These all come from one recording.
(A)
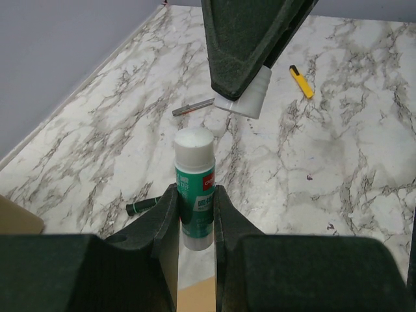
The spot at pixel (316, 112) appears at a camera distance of 0.460 m.
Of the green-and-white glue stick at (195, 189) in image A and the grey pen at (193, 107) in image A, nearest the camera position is the green-and-white glue stick.
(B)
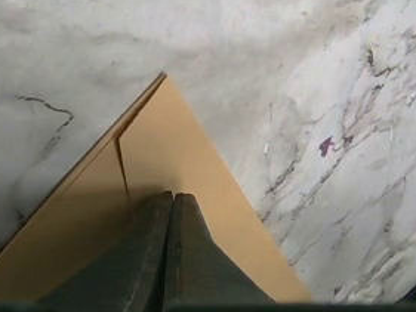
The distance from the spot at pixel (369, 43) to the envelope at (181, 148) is 0.085 m.
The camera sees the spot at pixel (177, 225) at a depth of 0.117 m.
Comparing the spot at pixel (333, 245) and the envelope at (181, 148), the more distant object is the spot at pixel (333, 245).
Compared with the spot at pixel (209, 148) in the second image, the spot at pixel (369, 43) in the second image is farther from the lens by 0.038 m.
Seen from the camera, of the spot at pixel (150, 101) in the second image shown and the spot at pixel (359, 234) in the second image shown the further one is the spot at pixel (359, 234) in the second image shown.
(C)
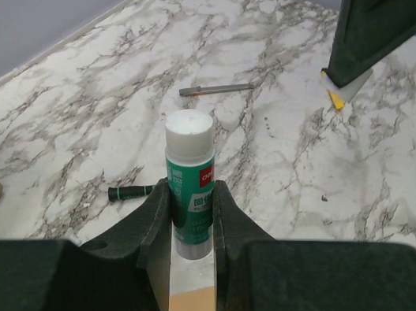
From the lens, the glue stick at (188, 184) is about 0.118 m away.
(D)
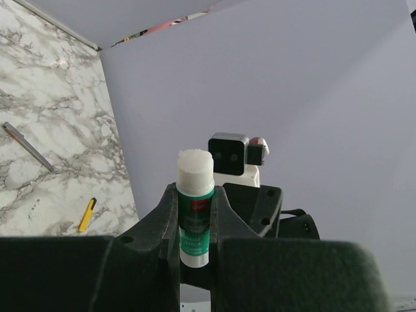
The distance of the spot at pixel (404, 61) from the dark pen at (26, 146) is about 0.984 m.
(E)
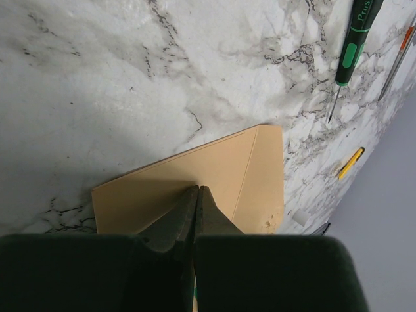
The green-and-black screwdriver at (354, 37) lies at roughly 0.187 m from the camera.
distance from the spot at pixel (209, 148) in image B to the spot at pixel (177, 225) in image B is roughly 0.042 m
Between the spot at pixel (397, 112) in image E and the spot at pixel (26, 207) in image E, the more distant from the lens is the spot at pixel (397, 112) in image E.
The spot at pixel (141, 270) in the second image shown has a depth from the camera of 0.093 m.
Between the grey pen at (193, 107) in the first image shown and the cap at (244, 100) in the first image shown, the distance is 0.423 m.
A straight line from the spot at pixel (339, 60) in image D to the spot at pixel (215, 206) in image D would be 0.822 m long.
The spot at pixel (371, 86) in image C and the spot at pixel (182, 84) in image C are 0.334 m apart.
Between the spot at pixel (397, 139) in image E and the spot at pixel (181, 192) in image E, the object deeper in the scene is the spot at pixel (397, 139) in image E.
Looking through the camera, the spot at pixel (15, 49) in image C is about 0.571 m away.
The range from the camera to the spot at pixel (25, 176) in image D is 0.472 m.
